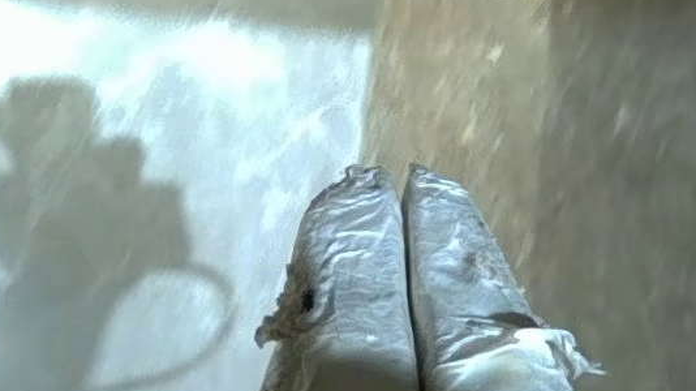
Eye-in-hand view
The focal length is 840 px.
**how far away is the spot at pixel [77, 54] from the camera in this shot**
53.7cm, roughly.

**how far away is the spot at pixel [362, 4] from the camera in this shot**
61.3cm, roughly.

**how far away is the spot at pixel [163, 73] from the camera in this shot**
56.3cm, roughly.

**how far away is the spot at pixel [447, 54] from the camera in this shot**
52.5cm, roughly.

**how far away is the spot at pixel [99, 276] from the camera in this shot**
56.1cm, roughly.

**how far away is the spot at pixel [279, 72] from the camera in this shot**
59.8cm, roughly.

